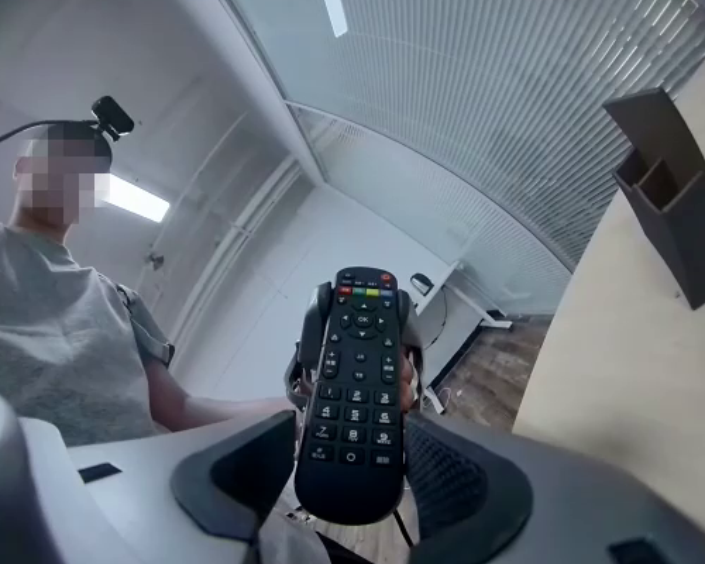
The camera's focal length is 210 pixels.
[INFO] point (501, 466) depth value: 35 mm
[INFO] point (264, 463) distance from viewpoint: 60 mm
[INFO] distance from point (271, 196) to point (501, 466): 2561 mm
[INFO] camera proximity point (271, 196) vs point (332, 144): point (332, 144)
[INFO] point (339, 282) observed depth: 142 mm
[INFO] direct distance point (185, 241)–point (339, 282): 2856 mm
